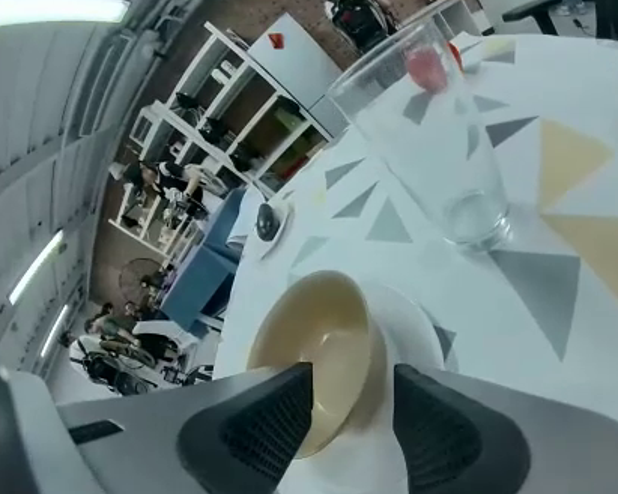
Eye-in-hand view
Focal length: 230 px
1. Estimate the distance from the camera to the spot at pixel (534,274). Measure in mm.
approximately 90 mm
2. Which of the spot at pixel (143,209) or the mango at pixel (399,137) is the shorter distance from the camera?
no mango visible
3. Need depth of the spot at pixel (342,57) from the camera. Measure in mm.
approximately 2169 mm
